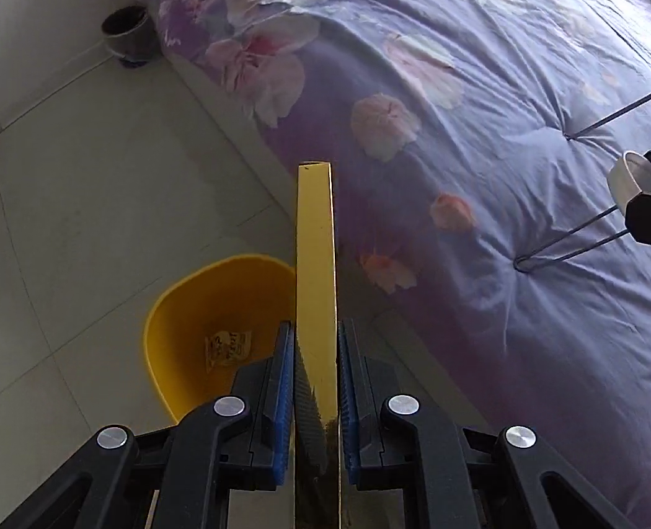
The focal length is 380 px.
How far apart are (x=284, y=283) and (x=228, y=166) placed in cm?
53.6

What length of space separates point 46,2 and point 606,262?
1358mm

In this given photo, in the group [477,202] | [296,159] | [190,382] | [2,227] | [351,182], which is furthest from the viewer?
[2,227]

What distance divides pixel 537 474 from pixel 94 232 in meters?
0.975

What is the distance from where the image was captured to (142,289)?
787 millimetres

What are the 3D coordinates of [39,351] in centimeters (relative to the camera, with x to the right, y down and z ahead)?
(-67.7, 22.1, 70.6)

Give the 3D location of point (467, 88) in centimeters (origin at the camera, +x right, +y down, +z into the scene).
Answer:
(17.7, -21.4, 41.1)

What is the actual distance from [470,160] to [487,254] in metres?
0.102

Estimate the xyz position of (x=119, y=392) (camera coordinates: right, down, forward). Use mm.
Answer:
(-443, 287, 710)

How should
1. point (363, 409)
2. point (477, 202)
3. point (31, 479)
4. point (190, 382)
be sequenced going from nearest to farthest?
point (363, 409) → point (477, 202) → point (190, 382) → point (31, 479)

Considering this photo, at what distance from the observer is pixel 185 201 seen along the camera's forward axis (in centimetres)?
86.0

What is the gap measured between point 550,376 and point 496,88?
365mm

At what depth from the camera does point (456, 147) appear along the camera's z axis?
14.84 inches

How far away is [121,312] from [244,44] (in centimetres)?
62.4

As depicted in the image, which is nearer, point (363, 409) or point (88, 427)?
point (363, 409)

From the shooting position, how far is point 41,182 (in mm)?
831

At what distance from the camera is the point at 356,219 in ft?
1.392

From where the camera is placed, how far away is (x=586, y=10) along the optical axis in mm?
635

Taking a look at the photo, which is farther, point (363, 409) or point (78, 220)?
point (78, 220)

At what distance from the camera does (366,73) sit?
392 millimetres

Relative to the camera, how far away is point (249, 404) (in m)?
0.081

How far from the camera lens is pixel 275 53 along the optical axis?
430 millimetres

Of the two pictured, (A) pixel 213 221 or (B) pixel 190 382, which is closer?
(B) pixel 190 382
